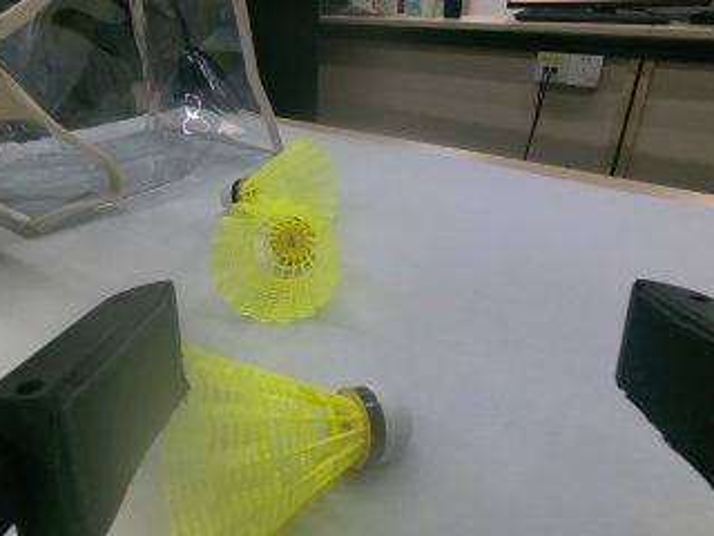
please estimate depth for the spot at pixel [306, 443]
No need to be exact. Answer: Maybe 136 mm.
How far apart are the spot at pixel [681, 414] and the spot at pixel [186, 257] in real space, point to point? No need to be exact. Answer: I'd say 279 mm.
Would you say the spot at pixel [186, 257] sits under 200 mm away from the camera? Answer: Nope
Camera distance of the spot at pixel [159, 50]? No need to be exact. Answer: Approximately 387 mm.
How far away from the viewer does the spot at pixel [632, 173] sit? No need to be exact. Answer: About 1487 mm from the camera.
